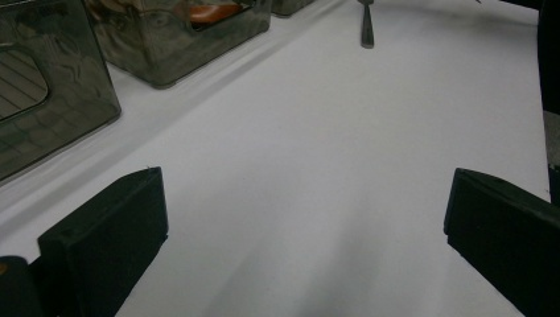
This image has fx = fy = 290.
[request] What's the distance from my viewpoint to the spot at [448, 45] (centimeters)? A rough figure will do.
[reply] 32 cm.
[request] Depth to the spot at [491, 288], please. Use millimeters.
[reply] 140 mm.
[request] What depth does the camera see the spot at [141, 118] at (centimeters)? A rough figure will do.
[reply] 19 cm.
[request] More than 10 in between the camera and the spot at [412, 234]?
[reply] No.
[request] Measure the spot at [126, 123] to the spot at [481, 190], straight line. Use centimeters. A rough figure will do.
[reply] 19 cm.
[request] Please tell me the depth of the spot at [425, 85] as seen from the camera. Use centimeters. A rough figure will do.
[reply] 26 cm.
